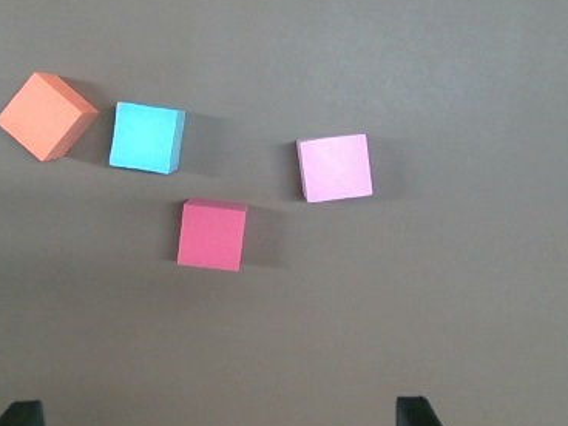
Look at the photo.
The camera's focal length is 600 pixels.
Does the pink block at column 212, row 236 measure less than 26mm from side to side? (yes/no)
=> no
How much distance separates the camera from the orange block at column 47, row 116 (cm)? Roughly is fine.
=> 56cm
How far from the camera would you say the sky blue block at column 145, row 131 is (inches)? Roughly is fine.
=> 22in
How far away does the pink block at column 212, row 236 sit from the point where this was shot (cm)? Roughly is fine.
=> 58cm
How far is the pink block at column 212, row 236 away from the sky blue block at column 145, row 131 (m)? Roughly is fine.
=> 0.12m
